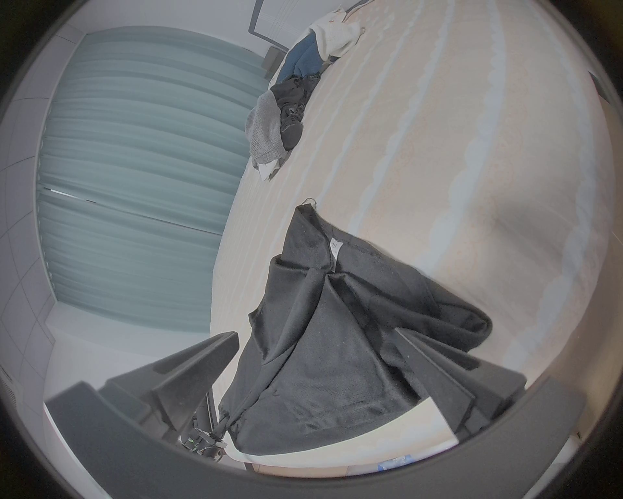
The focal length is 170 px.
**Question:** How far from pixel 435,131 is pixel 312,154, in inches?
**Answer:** 7.8 inches

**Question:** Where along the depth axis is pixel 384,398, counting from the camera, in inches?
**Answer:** 3.1 inches

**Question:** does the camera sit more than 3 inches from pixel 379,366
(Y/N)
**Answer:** Y

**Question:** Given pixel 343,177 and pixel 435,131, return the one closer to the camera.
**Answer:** pixel 435,131

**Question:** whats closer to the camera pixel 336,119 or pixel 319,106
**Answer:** pixel 336,119

